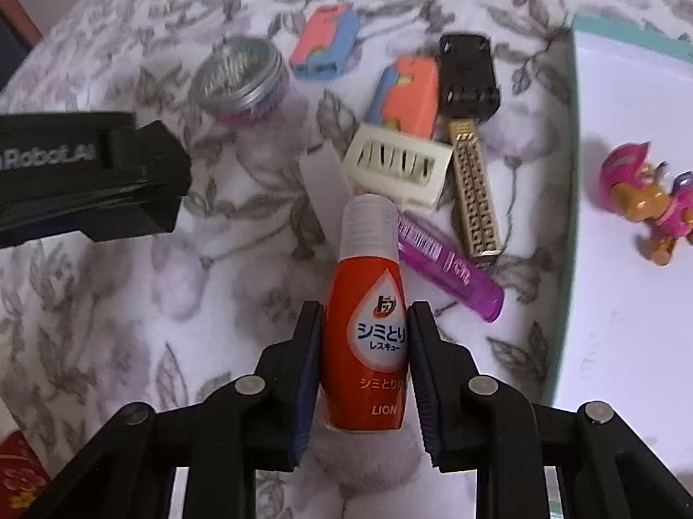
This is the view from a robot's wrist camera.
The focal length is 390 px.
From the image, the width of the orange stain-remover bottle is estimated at 2 centimeters.
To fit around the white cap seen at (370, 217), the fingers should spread 2 centimeters.
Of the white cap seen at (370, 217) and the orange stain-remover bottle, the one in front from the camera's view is the orange stain-remover bottle.
